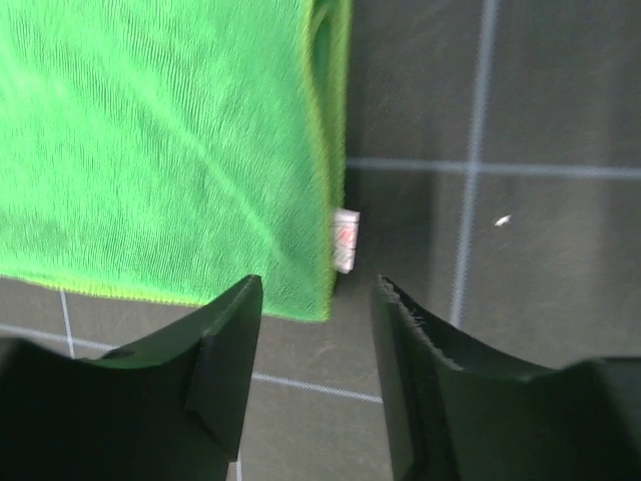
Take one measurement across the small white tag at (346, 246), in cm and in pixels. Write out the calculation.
Real size ≈ 2.7 cm
Opposite edges: (346, 210), (346, 273)
Apparent size = 273 − 210 = 63 px
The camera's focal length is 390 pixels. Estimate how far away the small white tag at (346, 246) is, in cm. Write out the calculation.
Depth = focal length × real size / apparent size = 390 × 2.7 / 63 = 16.7 cm
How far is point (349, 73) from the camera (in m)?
0.153
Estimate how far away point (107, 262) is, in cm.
19.0
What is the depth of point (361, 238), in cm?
16.8
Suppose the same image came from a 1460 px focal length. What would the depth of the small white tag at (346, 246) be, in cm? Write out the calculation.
Depth = focal length × real size / apparent size = 1460 × 2.7 / 63 = 62.6 cm
